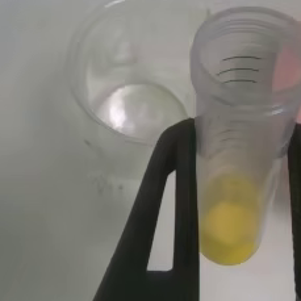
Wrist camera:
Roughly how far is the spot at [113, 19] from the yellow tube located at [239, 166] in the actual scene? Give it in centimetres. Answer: 24.2
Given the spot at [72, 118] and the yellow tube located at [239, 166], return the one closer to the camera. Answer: yellow tube located at [239, 166]
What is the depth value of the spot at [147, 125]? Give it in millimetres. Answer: 309
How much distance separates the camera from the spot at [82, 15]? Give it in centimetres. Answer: 33.0
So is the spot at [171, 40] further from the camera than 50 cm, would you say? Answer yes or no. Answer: no
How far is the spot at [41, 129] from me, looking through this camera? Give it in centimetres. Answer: 30.6
